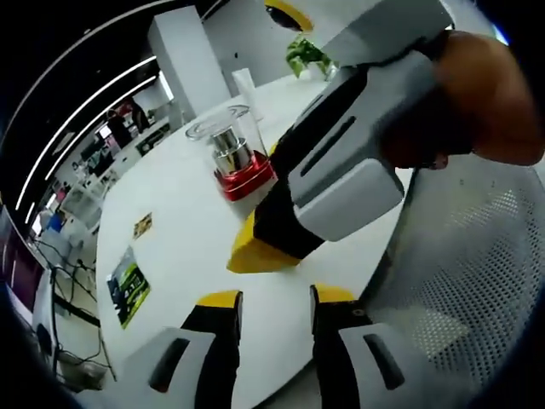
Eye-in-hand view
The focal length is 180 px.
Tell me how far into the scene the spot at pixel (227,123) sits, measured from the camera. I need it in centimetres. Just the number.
8.4
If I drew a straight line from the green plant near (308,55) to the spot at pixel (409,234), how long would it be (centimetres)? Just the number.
104.4
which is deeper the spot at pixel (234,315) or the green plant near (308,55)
green plant near (308,55)
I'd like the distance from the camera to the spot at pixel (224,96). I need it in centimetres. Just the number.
259.1
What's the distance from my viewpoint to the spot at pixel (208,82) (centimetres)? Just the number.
225.6
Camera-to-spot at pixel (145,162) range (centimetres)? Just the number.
72.6
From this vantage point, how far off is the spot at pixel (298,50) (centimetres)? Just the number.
74.0
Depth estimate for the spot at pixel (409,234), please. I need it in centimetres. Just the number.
17.2
